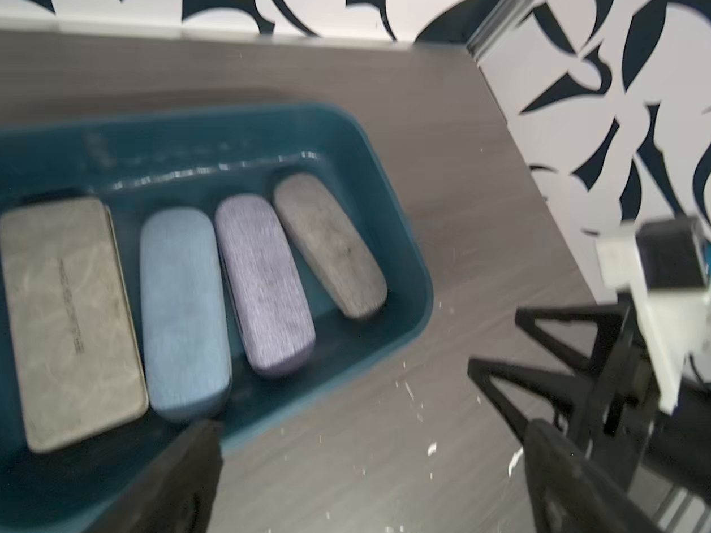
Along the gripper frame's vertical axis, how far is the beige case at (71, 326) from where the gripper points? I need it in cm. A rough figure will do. The TCP, moving up or down in the gripper's own frame to center on the beige case at (71, 326), needs to go 8 centimeters down.
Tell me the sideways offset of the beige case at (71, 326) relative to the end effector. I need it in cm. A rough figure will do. My estimate is 19 centimeters to the left.
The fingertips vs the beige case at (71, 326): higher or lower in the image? In the image, the fingertips appear lower than the beige case at (71, 326).
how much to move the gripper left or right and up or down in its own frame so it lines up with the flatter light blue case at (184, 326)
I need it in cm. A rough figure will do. Move the gripper 13 centimeters to the left and 10 centimeters down.
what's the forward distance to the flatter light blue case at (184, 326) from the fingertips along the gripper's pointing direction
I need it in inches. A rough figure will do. 6 inches forward.
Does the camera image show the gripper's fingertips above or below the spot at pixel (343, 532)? In the camera image, the gripper's fingertips are above the spot at pixel (343, 532).
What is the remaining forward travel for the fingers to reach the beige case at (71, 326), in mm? 138 millimeters or so.
